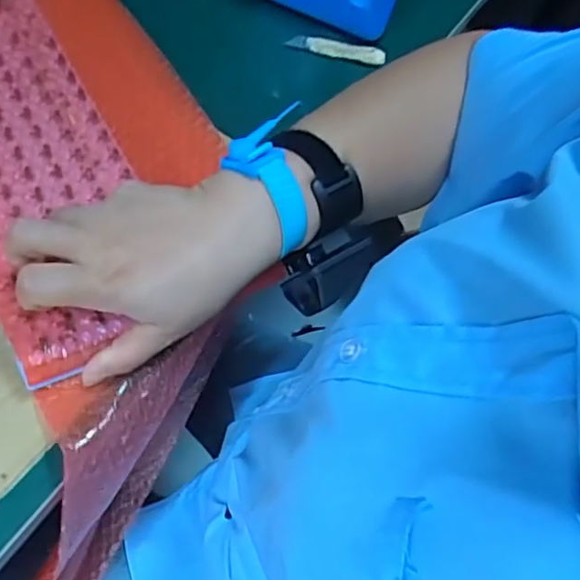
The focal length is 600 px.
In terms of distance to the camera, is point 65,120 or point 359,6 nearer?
point 65,120

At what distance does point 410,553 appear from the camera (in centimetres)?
20.3

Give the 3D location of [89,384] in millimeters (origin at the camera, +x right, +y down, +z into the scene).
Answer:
(-121, 57, 346)

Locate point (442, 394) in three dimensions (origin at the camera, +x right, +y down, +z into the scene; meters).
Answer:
(0.061, 0.044, 0.250)

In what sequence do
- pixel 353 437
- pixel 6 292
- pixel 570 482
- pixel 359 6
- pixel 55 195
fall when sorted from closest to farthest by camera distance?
pixel 570 482 < pixel 353 437 < pixel 6 292 < pixel 55 195 < pixel 359 6

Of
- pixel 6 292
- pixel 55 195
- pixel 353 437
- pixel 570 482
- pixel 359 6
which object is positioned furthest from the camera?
pixel 359 6

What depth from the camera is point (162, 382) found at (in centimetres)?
37.2

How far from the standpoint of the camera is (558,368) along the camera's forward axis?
22.2 centimetres

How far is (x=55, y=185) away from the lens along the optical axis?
15.85 inches

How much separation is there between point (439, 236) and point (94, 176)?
237 millimetres

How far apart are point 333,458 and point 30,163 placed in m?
0.295

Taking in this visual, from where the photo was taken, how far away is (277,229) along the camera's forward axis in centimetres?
35.7

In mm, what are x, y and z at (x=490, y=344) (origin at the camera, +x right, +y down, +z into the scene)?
(78, 23, 250)

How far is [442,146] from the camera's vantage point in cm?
43.0

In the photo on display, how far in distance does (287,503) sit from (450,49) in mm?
334

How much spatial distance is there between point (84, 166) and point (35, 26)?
0.142m

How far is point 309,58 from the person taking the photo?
59.4cm

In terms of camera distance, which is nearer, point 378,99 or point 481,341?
point 481,341

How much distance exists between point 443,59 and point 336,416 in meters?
0.282

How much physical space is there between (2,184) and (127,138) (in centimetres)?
9.3

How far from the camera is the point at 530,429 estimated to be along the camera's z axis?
8.51 inches

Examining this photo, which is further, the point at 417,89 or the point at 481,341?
the point at 417,89

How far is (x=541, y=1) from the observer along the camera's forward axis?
157.7cm
